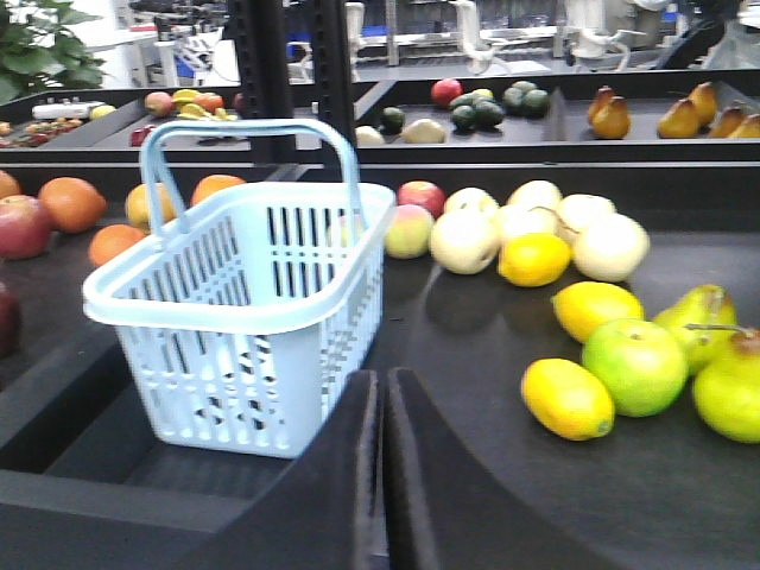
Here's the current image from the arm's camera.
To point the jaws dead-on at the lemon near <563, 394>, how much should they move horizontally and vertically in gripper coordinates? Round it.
0.15 m to the right, 0.19 m down
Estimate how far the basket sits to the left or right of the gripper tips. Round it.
0.08 m to the left
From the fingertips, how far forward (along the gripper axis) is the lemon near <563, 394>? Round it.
roughly 0.29 m
